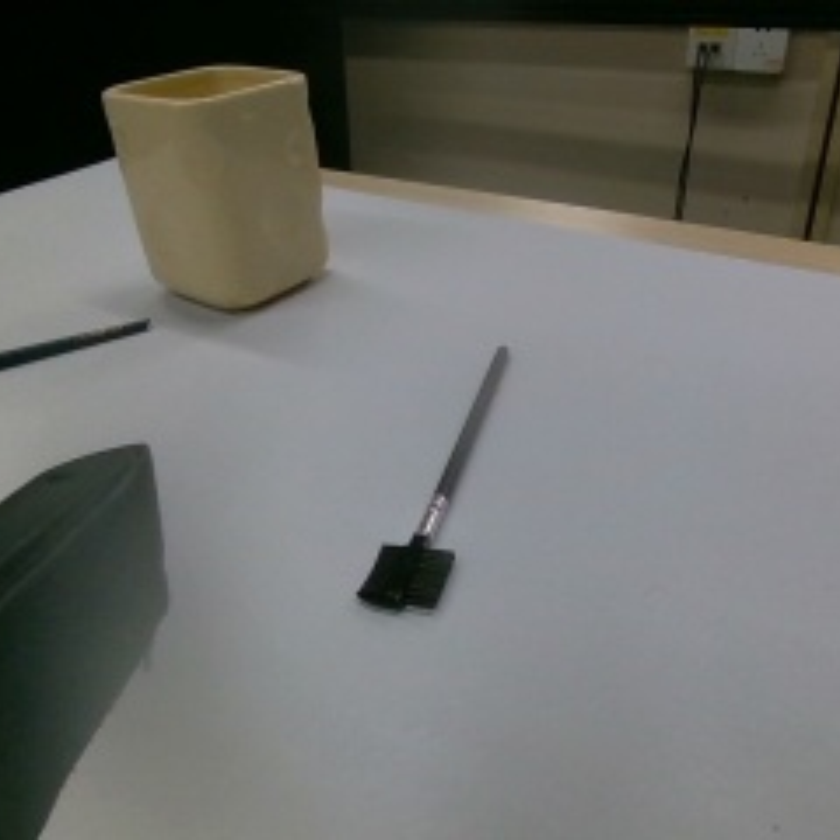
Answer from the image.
Operator: Suppose a robot drags the cup a little to the left. Relative to the image, is that toward the centre or away from the centre?
(A) toward the centre (B) away from the centre
Robot: (B) away from the centre
Operator: Sharing only one half of the picture, left or right, which half would mostly leave out the cup?
(A) right (B) left
Robot: (A) right
